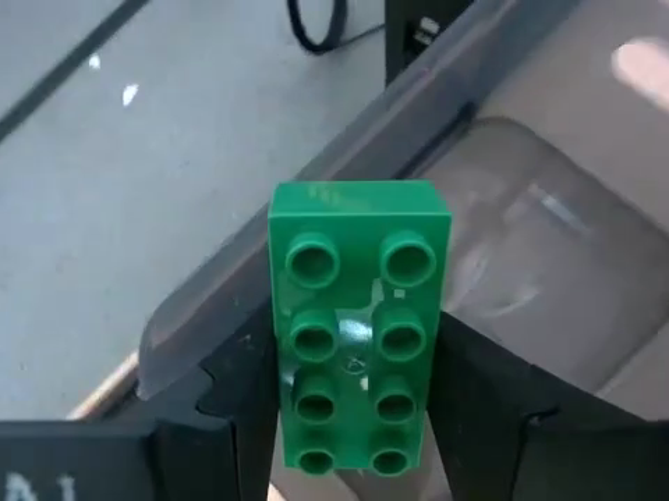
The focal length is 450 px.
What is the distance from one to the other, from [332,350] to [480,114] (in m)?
0.169

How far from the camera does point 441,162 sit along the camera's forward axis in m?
0.214

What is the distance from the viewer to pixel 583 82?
211mm

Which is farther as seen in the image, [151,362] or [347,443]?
[151,362]

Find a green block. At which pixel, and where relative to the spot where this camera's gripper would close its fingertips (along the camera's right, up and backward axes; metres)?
(357, 355), offset (0.002, -0.001, 0.020)

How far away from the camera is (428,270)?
0.080 meters

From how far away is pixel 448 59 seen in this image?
6.47 inches

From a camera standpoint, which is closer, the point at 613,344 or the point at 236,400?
the point at 236,400

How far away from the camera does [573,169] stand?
0.679 ft

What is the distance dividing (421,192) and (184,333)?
89mm

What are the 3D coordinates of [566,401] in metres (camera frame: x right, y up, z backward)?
(0.032, -0.021, -0.064)

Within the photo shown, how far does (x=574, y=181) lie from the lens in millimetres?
205

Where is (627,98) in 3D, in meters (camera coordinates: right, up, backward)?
(0.131, 0.069, -0.211)

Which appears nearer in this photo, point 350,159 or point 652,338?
point 350,159

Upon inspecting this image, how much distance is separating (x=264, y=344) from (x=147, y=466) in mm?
47

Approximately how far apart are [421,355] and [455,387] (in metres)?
0.011

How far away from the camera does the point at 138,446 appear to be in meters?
0.034

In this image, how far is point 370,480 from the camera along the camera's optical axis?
0.189 m
